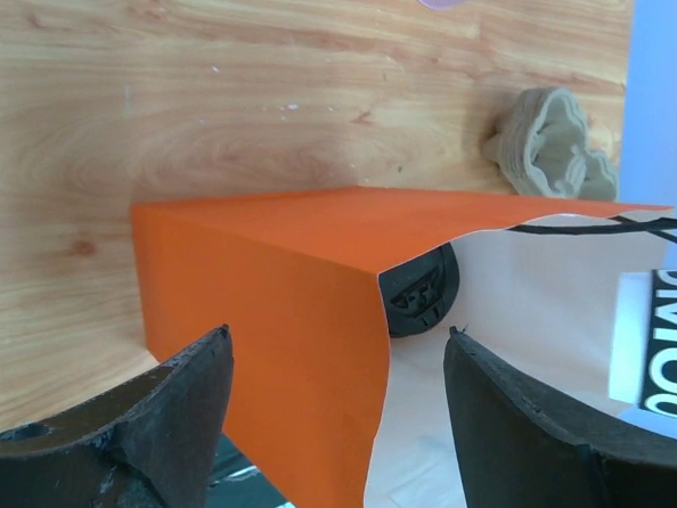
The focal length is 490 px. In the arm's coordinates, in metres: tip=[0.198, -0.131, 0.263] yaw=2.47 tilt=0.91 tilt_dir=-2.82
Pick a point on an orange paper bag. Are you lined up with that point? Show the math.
Orange paper bag: at (264, 264)
Where the gripper would land, going straight down: (166, 264)
Gap right in the picture: about 0.005 m
Gap up in the picture: about 0.014 m
Picture right, in the arm's axes = (cos(yaw), sin(yaw)) = (cos(2.47), sin(2.47)) = (-0.783, 0.622)
Picture up, in the arm's axes = (-sin(yaw), cos(yaw)) = (-0.622, -0.783)
Move = gap right * picture right + gap up * picture up = 0.005 * (-0.783, 0.622) + 0.014 * (-0.622, -0.783) = (-0.013, -0.008) m
Goal = tip + move = (0.198, -0.131) + (-0.013, -0.008) = (0.185, -0.139) m
Length of the move = sqrt((-0.013)^2 + (-0.008)^2) = 0.015 m
Lined up (within 0.02 m)? 0.015 < 0.02, so yes
